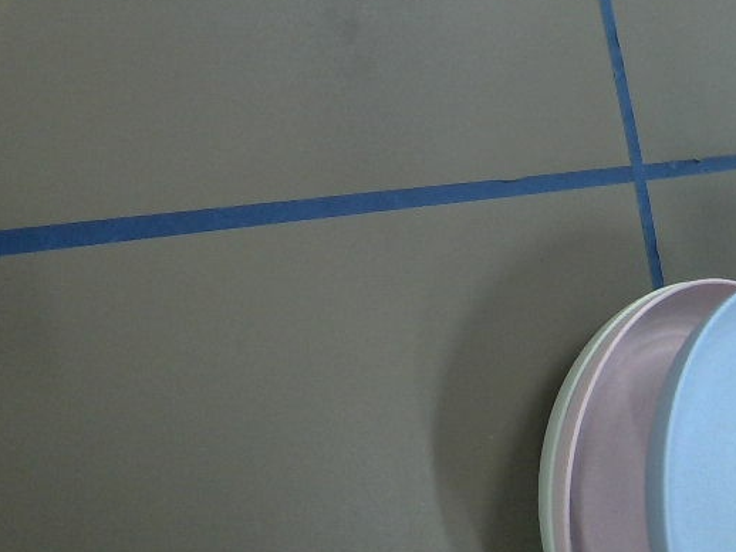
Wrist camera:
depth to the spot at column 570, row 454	31 centimeters
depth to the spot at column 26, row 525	25 centimeters
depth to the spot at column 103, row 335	27 centimeters
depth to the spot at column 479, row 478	34 centimeters
